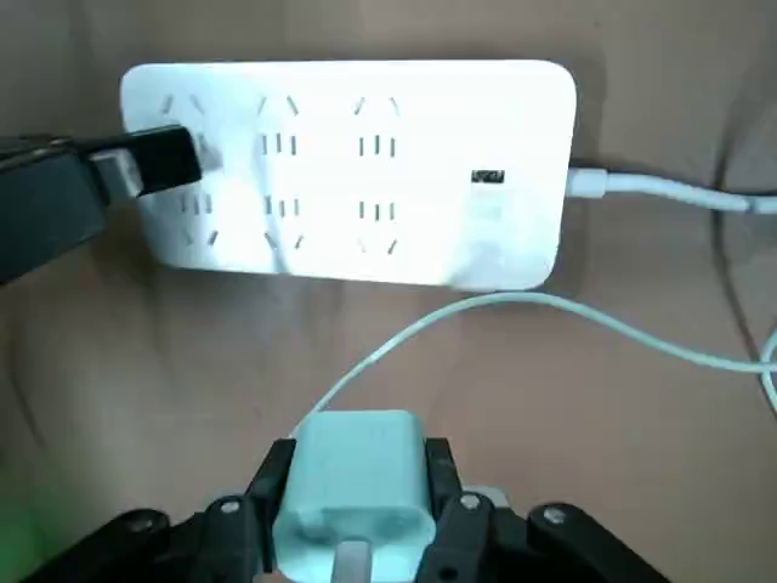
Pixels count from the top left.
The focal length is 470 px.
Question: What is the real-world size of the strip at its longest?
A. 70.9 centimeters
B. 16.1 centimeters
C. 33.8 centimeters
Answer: B

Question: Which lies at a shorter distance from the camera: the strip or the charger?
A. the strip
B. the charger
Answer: B

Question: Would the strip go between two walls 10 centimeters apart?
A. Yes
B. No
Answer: A

